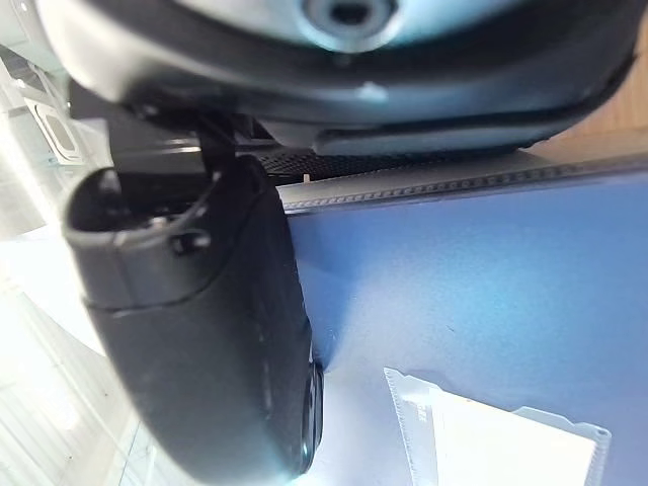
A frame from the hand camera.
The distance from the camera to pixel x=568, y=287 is 2.8 inches.
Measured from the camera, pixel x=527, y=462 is 4.0 inches away.
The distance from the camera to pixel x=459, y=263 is 3.0 inches.
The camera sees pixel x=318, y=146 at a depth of 2.4 inches.
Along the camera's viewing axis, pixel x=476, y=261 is 2.9 inches out.
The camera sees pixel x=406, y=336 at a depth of 3.6 inches.
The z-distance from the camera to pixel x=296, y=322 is 3.2 inches.
